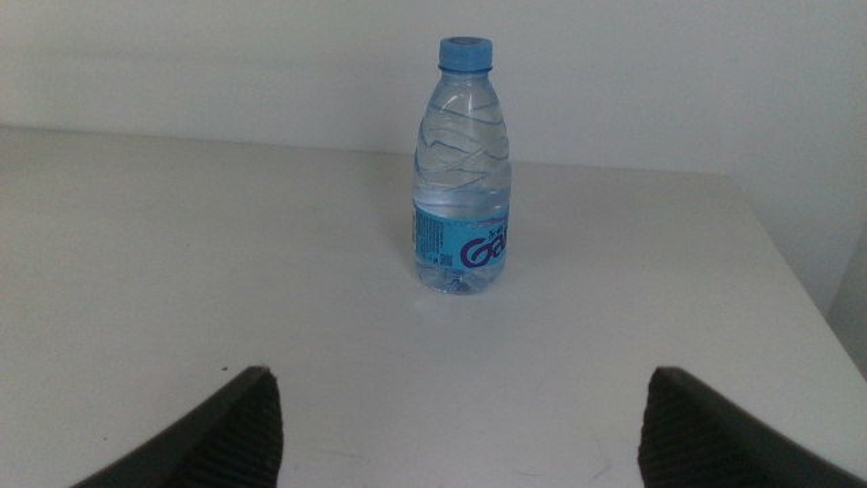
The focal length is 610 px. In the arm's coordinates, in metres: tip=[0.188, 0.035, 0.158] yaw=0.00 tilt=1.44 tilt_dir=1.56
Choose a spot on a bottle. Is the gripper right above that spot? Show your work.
Bottle: pixel (462, 182)
Where the gripper would land: below the image
Error right in the image: about 0.012 m
Error up in the image: about 0.265 m
Image right, in the arm's axes = (cos(yaw), sin(yaw)) = (cos(0.00), sin(0.00)) = (1.000, 0.000)
Image up, in the arm's axes = (-sin(yaw), cos(yaw)) = (0.000, 1.000)
Move = error right * image right + error up * image up = 0.012 * (1.000, 0.000) + 0.265 * (0.000, 1.000) = (0.012, 0.265) m
New position = tip + move = (0.188, 0.035) + (0.012, 0.265) = (0.200, 0.300) m
Distance to move = sqrt(0.012^2 + 0.265^2) = 0.265 m
Lined up (within 0.02 m)? 0.265 >= 0.02, so no
